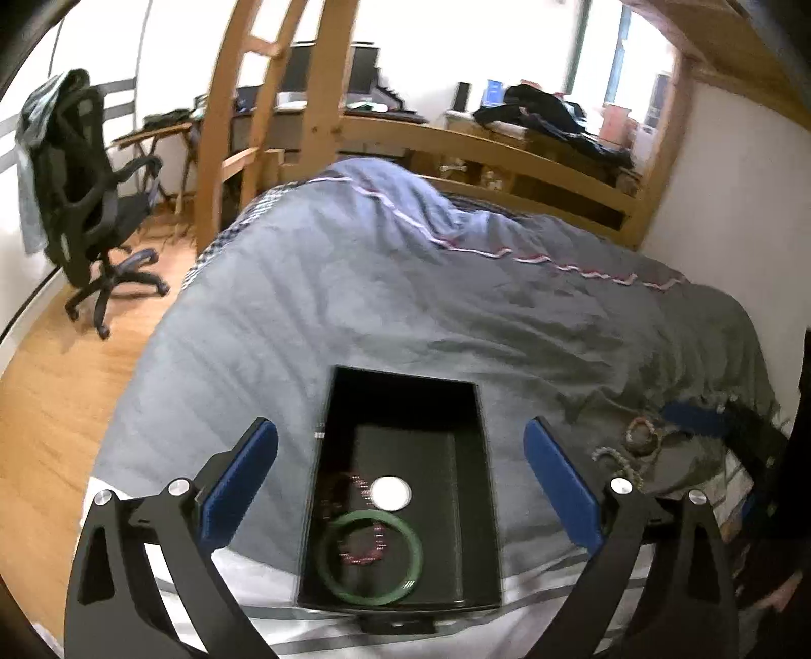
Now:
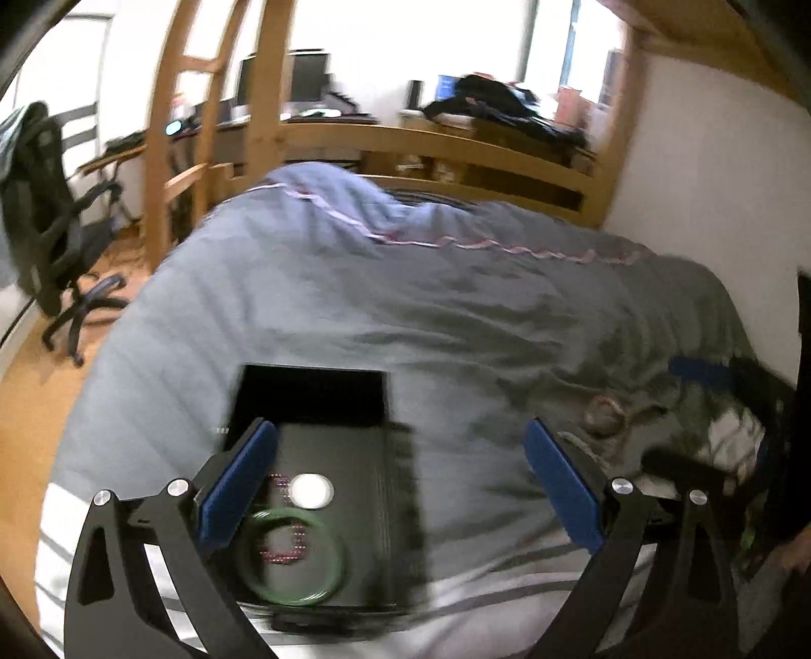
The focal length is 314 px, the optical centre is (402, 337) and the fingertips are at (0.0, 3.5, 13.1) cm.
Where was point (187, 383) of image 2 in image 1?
[260, 378]
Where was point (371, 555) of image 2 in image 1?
[445, 555]
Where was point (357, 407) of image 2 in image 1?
[440, 415]
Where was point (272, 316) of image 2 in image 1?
[346, 315]
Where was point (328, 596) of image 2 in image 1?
[404, 595]
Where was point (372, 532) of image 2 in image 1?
[446, 533]
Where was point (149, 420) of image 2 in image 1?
[221, 416]
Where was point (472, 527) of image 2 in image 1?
[533, 530]
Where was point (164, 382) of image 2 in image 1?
[237, 375]
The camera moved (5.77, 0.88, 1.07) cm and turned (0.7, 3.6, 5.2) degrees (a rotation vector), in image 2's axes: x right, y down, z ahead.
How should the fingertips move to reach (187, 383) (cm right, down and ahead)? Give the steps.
Match in image 1: (260, 378)
Lens distortion: too large to triangulate
Depth ≈ 22.3 cm
Right of the camera ≈ -18.6 cm
Down from the camera ≈ 4.0 cm
From the fingertips = (right, down, depth) − fingertips = (-18.6, 4.0, 22.3) − (0.0, 3.5, 13.1) = (-18.6, 0.5, 9.2) cm
Between the fingers? no
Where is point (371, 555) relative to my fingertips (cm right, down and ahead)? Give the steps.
Match in image 1: (445, 555)
Lens distortion: too large to triangulate
Depth ≈ 18.2 cm
Right of the camera ≈ -2.2 cm
Down from the camera ≈ 15.4 cm
From the fingertips = (right, down, depth) − fingertips = (-2.2, 15.4, 18.2) − (0.0, 3.5, 13.1) = (-2.2, 11.9, 5.1) cm
Between the fingers? no
